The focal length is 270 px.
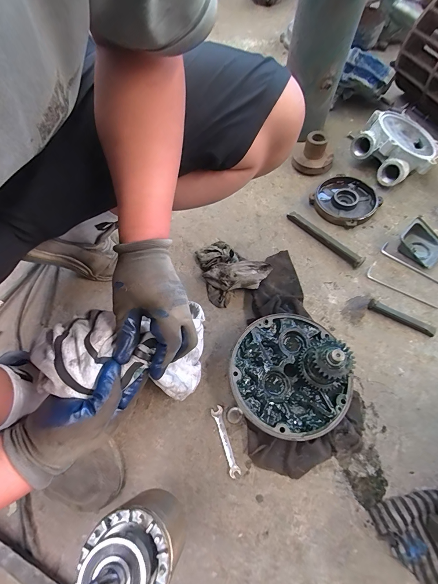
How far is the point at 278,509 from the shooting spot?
44.5 cm

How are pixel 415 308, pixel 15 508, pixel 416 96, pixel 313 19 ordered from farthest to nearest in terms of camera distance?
pixel 416 96, pixel 313 19, pixel 415 308, pixel 15 508

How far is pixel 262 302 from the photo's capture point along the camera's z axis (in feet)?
1.919

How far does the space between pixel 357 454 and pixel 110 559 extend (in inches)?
16.08

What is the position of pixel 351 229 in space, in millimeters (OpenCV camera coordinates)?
(338, -159, 701)

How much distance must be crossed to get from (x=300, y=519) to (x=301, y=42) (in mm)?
1120

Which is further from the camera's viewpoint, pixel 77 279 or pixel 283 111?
pixel 77 279

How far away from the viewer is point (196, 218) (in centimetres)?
74.7

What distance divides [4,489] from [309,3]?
3.735 ft

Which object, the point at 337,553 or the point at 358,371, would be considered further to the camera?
the point at 358,371

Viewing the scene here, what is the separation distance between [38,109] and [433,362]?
2.315 feet

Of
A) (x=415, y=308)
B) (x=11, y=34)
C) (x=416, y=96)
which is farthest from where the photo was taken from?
(x=416, y=96)

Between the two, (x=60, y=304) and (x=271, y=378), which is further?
(x=60, y=304)

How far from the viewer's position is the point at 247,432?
49.1 cm

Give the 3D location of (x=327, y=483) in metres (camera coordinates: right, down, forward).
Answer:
(0.181, 0.320, 0.460)

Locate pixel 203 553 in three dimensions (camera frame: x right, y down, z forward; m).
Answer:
(-0.024, 0.404, 0.424)

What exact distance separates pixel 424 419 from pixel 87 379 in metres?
0.568

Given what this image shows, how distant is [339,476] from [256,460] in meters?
0.142

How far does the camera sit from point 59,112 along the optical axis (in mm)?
221

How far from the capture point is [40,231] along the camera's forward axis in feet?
1.288

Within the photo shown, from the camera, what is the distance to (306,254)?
67.6cm

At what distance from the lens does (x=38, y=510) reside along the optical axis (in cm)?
45.6

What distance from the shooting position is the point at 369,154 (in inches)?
30.83
